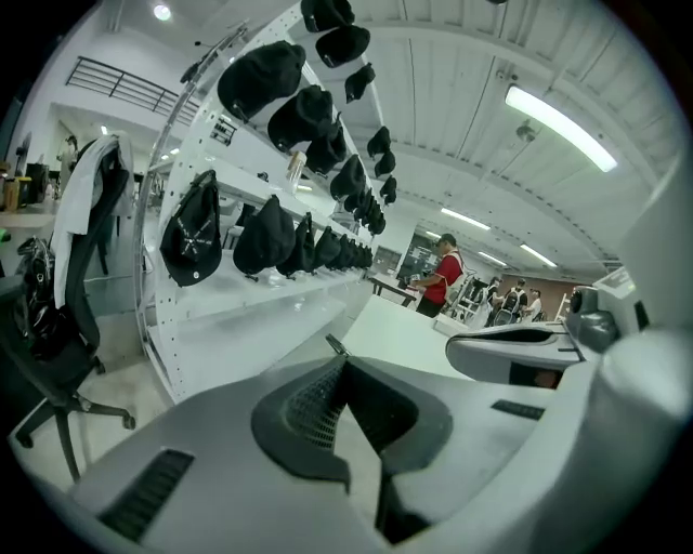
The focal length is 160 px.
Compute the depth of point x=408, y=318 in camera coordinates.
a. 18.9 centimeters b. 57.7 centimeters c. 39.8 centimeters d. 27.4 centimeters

b.

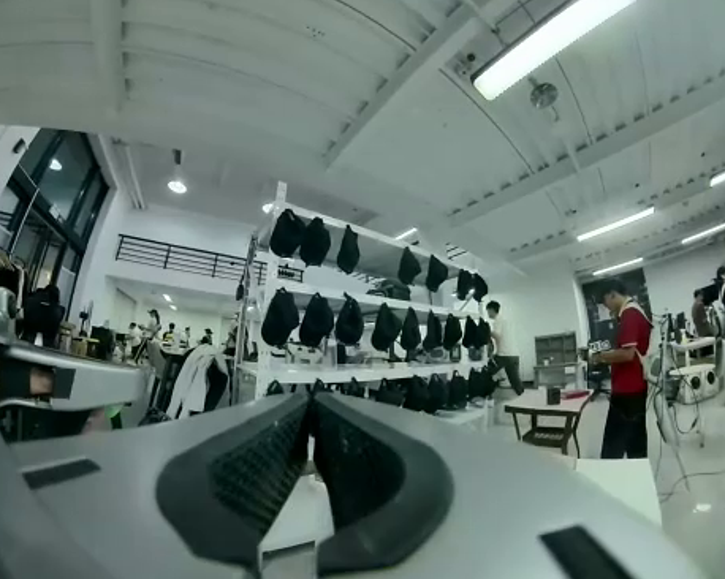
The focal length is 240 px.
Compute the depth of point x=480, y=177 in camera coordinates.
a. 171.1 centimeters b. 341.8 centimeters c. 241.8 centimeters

c.

